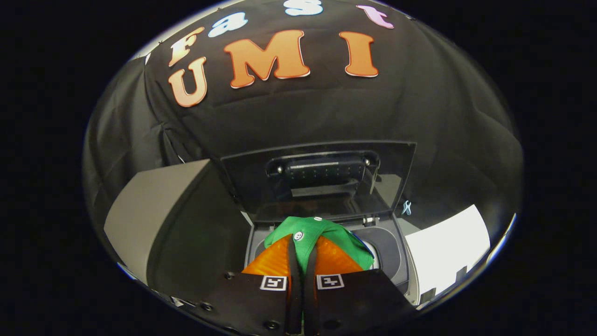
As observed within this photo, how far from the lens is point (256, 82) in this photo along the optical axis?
553 millimetres

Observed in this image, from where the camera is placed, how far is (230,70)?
50.0 cm

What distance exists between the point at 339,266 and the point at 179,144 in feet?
4.206

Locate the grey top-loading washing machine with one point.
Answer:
(389, 254)

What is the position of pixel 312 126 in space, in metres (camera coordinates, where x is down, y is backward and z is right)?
(-0.259, -0.689, 0.043)

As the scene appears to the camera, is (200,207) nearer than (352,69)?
Yes

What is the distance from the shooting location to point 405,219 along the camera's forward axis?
1.083 metres

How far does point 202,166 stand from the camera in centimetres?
23.3

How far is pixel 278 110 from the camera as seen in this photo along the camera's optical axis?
0.647m

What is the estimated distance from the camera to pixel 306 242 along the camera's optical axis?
0.117 metres

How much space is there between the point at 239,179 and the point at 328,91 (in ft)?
1.906

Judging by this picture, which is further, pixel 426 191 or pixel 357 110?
pixel 426 191

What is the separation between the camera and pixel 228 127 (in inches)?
28.60

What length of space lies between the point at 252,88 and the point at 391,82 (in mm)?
666

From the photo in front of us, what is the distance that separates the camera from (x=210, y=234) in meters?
0.211

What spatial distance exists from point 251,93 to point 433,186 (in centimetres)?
134.4

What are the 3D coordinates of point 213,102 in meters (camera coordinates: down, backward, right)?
(-0.430, -0.622, -0.470)

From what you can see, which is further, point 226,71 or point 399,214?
point 399,214
